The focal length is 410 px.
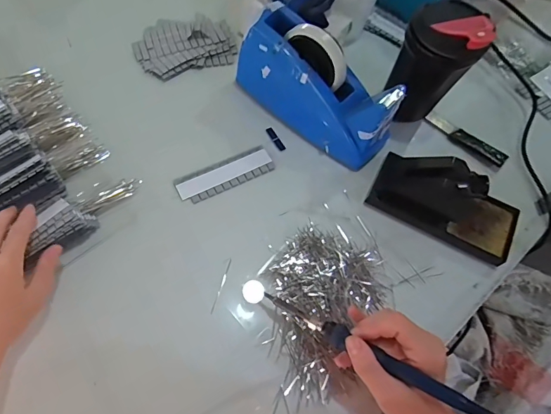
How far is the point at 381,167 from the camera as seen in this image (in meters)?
0.544

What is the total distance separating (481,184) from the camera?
47.5 centimetres

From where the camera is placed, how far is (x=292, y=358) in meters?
0.431

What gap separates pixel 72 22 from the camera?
2.072ft

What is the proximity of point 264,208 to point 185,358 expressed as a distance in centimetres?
19.1

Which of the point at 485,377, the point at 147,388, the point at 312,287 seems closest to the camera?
the point at 147,388

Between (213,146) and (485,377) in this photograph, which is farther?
(485,377)

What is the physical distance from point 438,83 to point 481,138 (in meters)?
0.138

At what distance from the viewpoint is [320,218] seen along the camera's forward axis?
19.84 inches

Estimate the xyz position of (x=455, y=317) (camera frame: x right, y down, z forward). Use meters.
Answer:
(0.193, 0.122, 0.493)

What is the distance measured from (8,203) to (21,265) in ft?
0.300

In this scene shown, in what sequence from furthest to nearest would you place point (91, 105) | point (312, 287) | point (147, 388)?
point (91, 105) → point (312, 287) → point (147, 388)

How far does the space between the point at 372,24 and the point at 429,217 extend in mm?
334

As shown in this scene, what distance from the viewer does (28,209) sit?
40.0cm

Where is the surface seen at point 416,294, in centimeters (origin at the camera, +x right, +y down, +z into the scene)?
(15.2, 9.7, 48.9)

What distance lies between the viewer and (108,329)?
1.369 feet

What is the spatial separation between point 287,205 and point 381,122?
141 mm

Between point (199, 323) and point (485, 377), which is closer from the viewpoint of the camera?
point (199, 323)

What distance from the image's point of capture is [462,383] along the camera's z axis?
0.818m

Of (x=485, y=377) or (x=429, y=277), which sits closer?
(x=429, y=277)

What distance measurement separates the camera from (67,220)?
1.371 ft

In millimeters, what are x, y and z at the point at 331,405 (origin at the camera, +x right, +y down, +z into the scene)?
(51, 194, 418)

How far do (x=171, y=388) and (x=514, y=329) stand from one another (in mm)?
759
